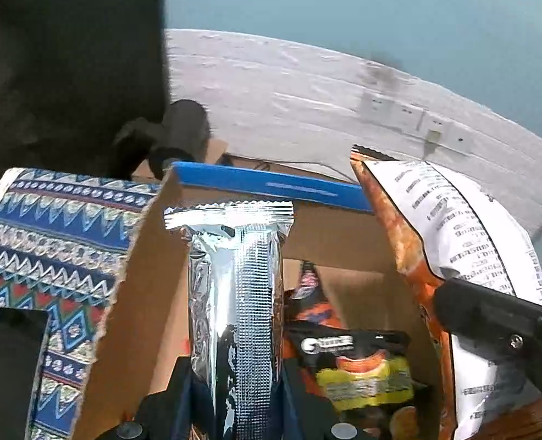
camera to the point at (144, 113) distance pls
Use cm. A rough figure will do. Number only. 75
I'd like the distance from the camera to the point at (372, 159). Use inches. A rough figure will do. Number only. 6
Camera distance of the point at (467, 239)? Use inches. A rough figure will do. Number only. 5
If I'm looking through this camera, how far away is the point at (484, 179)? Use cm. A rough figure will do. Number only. 87
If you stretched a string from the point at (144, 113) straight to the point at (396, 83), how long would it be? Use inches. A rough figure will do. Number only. 24
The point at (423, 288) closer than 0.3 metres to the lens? yep
